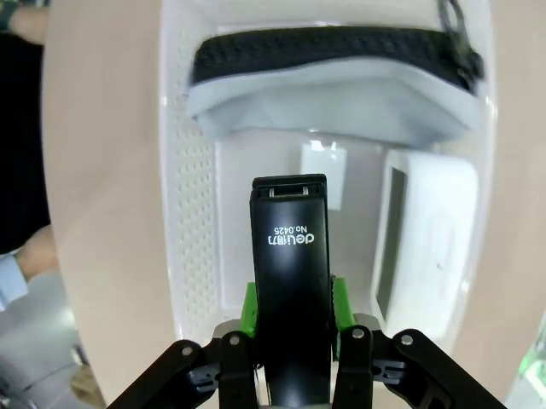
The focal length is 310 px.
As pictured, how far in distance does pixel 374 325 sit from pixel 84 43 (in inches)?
14.45

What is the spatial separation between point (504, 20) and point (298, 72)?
9.10 inches

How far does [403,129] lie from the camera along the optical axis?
0.635 ft

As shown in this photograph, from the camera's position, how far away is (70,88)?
274 mm

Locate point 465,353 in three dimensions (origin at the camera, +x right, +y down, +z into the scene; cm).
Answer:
(21.1, 15.8, 26.8)

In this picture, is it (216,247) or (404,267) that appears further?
(216,247)

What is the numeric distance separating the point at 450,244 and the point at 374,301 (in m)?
0.103

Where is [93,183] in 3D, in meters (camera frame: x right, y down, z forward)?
(-0.195, -0.028, 0.295)

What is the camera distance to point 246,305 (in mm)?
129

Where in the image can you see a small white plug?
[324, 169]

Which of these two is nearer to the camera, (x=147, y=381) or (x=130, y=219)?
(x=147, y=381)

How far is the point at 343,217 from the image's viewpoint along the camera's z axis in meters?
0.258

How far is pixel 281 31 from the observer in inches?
5.67

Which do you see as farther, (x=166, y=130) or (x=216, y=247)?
(x=216, y=247)

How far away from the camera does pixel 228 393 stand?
8.0 centimetres

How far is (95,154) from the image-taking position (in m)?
0.286

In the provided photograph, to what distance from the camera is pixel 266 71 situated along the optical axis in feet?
0.481

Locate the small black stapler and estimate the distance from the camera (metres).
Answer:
(292,273), 0.109 metres

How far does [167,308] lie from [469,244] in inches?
11.56
